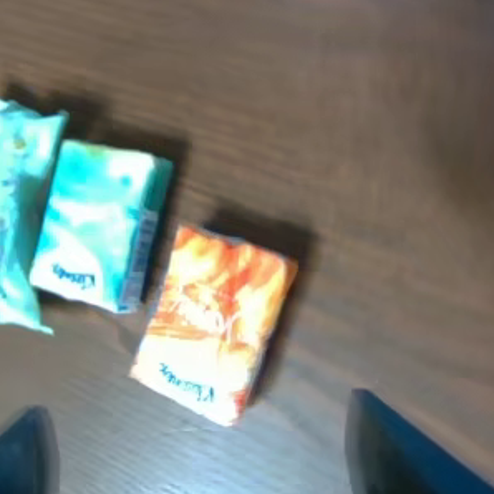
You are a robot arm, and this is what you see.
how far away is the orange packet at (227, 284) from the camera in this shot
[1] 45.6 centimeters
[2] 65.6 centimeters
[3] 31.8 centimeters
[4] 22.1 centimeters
[4]
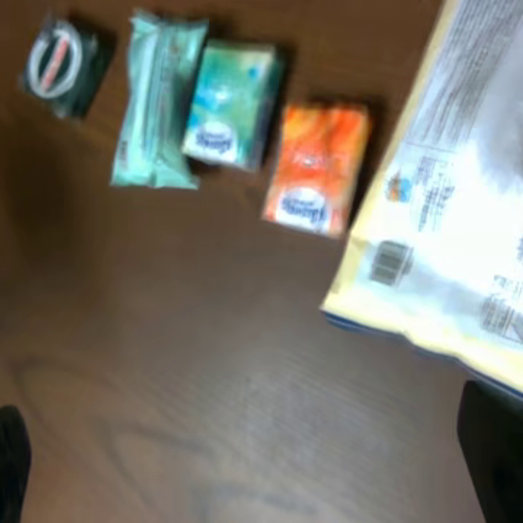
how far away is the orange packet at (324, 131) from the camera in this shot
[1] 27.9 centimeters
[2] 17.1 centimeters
[1]
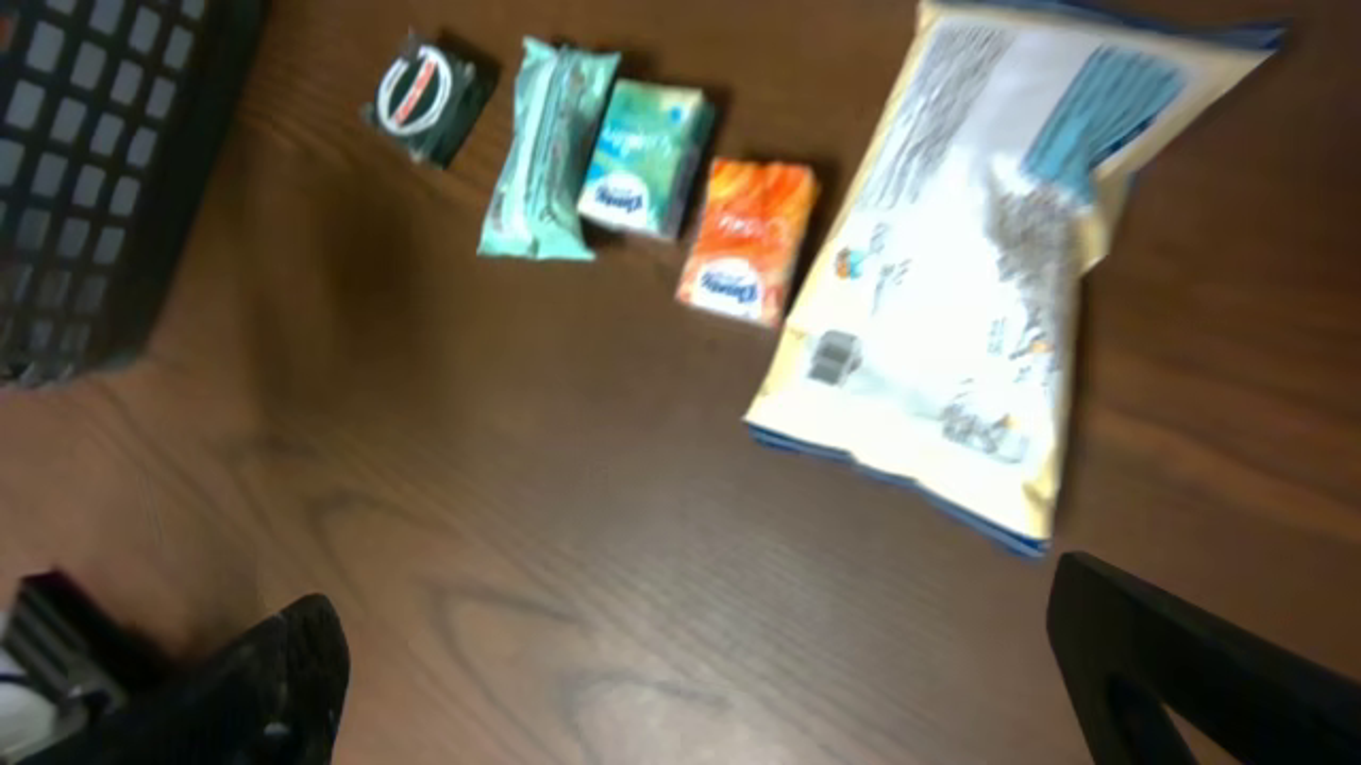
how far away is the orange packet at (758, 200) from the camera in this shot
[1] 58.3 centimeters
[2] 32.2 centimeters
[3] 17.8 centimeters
[2]
